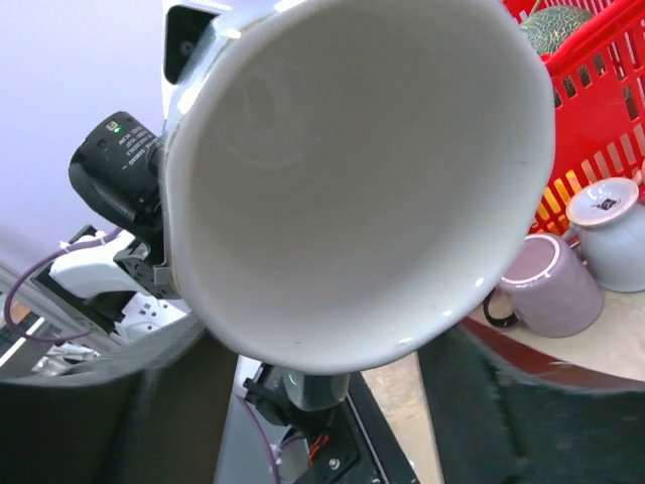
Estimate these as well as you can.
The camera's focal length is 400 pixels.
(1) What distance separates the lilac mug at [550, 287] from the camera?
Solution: 0.398 m
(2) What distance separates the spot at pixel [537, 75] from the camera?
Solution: 0.081 m
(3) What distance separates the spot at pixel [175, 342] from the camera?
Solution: 0.092 m
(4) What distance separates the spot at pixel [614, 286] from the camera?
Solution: 0.422 m
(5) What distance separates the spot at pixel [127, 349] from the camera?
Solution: 0.087 m
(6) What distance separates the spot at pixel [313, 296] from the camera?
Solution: 0.109 m
